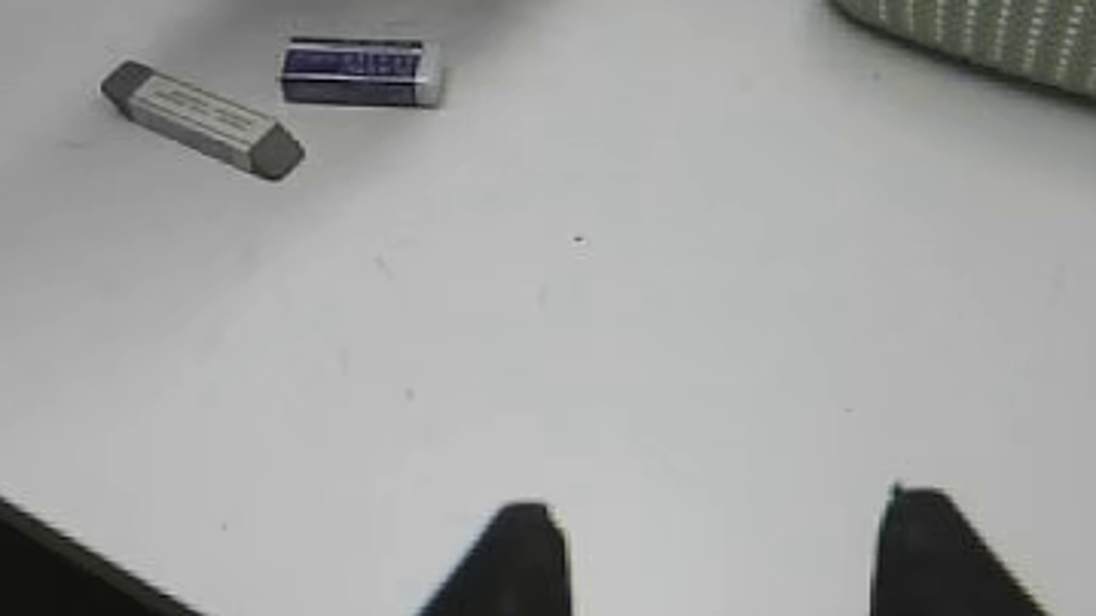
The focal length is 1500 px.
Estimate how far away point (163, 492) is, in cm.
38.7
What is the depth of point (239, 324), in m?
0.422
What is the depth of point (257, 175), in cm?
45.7
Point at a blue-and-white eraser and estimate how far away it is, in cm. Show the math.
Pixel: (328, 71)
Edges: (282, 69), (443, 75)
Size in pixels = sqrt((443 - 282)^2 + (75 - 69)^2) = 161 px
True size ≈ 5.0 cm
Depth = focal length * true size / size in pixels = 1500 * 5.0 / 161 = 46.6 cm
